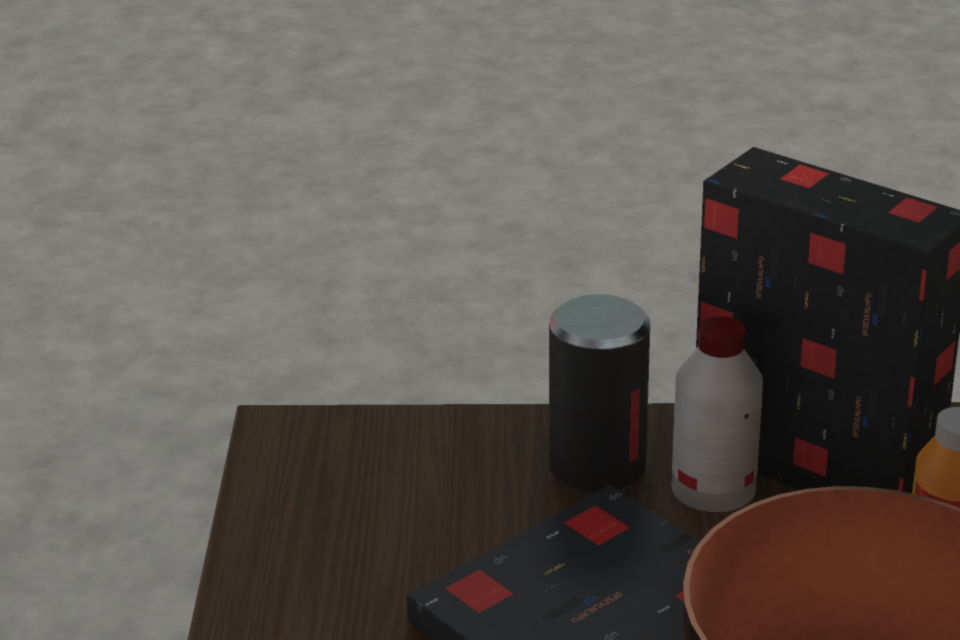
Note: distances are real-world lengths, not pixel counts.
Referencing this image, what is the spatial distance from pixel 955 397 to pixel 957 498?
1772mm

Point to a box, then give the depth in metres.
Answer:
(834,315), 1.294 metres

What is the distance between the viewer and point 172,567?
2674 mm

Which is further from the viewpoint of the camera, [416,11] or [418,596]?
[416,11]

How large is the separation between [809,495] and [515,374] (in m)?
1.879

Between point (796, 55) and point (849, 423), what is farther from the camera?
point (796, 55)

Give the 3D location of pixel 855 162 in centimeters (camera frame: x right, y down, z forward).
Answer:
(66.4, -27.9, 362.9)

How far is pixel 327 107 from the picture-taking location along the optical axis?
3.860 meters

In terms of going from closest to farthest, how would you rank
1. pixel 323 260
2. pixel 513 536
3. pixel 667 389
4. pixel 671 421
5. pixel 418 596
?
1. pixel 418 596
2. pixel 513 536
3. pixel 671 421
4. pixel 667 389
5. pixel 323 260

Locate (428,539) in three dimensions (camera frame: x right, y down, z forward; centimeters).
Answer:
(-3.4, 14.3, 133.8)

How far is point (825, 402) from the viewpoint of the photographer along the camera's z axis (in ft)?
4.361

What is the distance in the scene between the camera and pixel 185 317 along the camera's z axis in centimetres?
321.4

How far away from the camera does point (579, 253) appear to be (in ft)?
11.044

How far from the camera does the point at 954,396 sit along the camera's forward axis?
9.795 ft

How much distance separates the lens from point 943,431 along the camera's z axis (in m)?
1.251

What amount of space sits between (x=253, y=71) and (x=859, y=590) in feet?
9.644

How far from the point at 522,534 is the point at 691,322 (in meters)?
1.898

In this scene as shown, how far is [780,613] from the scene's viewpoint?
122.0cm
